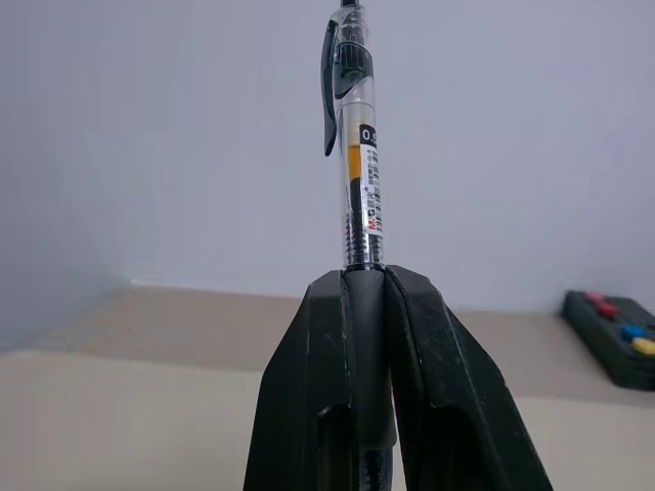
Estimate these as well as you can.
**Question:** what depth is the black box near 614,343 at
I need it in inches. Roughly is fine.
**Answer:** approximately 17 in

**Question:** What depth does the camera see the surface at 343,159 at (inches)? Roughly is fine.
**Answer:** approximately 4 in

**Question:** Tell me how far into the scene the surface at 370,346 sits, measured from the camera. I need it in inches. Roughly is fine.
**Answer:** approximately 3 in

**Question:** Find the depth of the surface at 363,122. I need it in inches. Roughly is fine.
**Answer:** approximately 4 in

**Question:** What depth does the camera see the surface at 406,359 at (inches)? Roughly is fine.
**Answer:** approximately 3 in

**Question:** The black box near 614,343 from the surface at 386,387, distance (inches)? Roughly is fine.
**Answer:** approximately 19 in

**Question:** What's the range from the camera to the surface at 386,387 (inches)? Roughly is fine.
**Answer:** approximately 3 in

